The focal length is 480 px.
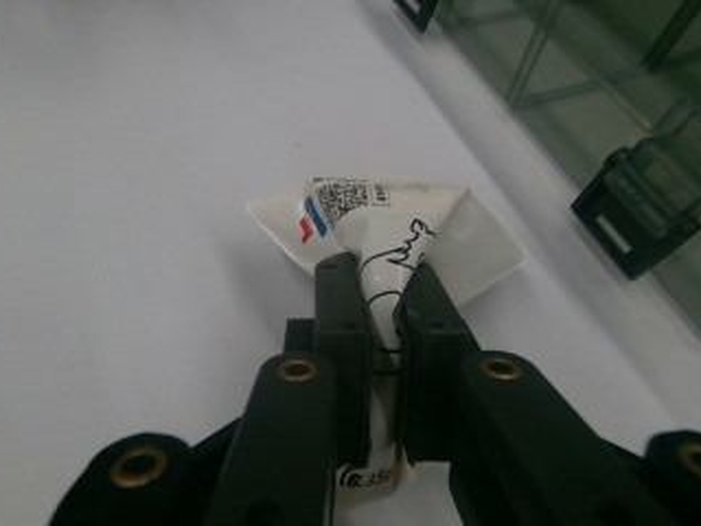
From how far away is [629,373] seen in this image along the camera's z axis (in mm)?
124

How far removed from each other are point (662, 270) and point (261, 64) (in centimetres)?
14.8

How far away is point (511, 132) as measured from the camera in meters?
0.166

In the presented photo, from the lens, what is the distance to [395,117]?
16.7 centimetres

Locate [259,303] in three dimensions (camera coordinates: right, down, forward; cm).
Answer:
(-2.4, 1.1, 12.6)

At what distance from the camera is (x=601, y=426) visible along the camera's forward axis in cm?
11.6

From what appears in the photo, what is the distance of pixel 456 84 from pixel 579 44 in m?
0.052

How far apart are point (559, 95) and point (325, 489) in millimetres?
137

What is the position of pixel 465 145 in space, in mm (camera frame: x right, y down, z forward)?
(38, -39, 162)

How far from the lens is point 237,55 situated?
17.9 cm

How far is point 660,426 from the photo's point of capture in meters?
0.117

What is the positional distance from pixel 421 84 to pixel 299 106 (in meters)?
0.047

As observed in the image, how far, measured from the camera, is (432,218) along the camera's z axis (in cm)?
9.6

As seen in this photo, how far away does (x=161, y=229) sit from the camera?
137 mm

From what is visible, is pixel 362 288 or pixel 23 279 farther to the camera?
pixel 23 279

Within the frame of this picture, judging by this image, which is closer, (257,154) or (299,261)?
(299,261)

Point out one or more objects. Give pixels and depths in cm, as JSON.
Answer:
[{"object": "crumpled bag", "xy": [391, 235], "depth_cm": 9.3}, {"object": "box", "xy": [629, 220], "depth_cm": 12.5}]

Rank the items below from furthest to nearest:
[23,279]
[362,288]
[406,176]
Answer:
[406,176] → [23,279] → [362,288]
